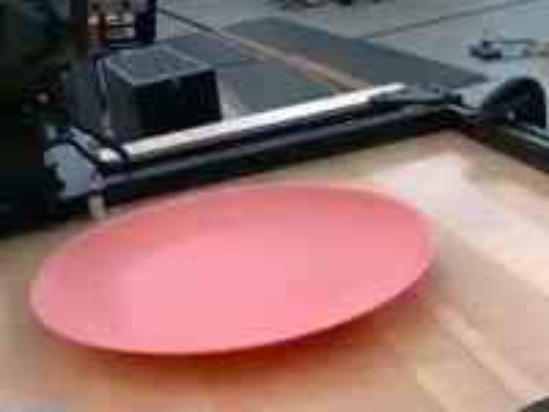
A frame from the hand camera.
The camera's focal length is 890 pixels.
Distance from the spot at pixel [201, 352] to the spot at pixel [4, 199]? I need it in cm. Answer in a sentence.

They're about 32.8 cm apart.

what depth is the spot at pixel [322, 319] at
I need it in cm. Tell me briefly.

Estimated at 49.6 cm.

please estimate depth for the spot at pixel [498, 4]
I need it in cm. Answer in a sentence.

The depth is 473.3 cm.

What's the range from the camera to the spot at pixel [80, 179]? I need it in cm. Answer in a sentence.

It's 75.2 cm away.

